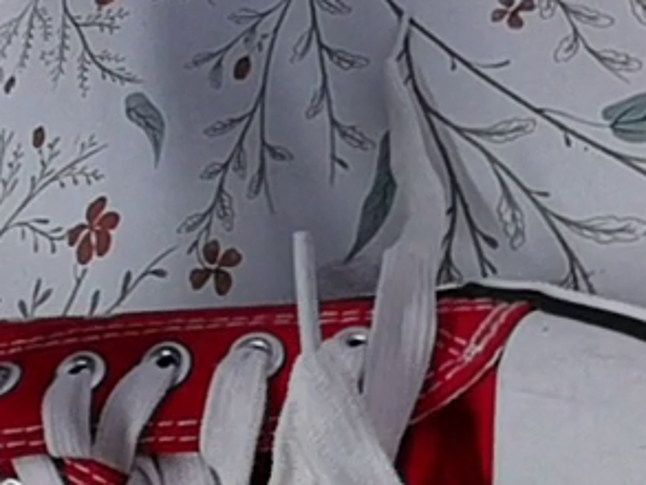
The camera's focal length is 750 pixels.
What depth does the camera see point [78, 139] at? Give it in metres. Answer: Looks like 0.232 m.
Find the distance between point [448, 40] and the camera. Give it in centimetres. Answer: Depth: 19.3 cm.
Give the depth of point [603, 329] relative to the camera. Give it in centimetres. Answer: It's 11.0 cm away.
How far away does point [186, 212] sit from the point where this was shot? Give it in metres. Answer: 0.203 m, roughly.
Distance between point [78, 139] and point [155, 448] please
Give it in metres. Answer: My estimate is 0.141 m.
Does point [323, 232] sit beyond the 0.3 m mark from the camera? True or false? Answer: False.
